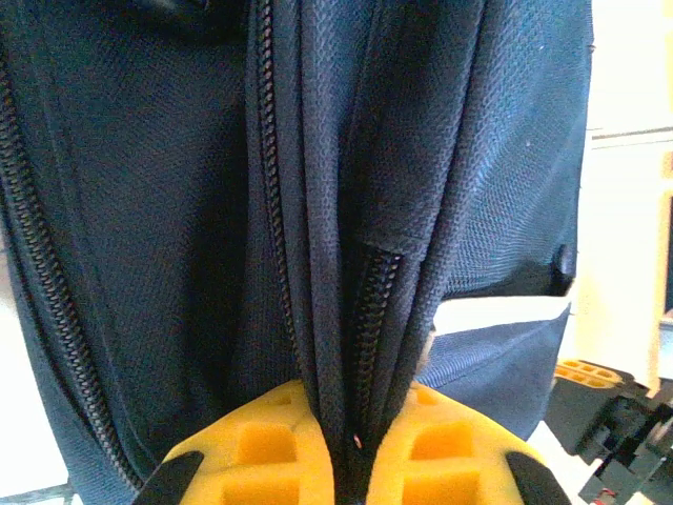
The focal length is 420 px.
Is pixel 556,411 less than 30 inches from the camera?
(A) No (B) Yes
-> B
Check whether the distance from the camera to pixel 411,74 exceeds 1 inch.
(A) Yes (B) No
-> A
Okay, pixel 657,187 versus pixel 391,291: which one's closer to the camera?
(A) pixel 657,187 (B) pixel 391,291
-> B
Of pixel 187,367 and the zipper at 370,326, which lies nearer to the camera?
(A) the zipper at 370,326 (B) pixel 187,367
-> A
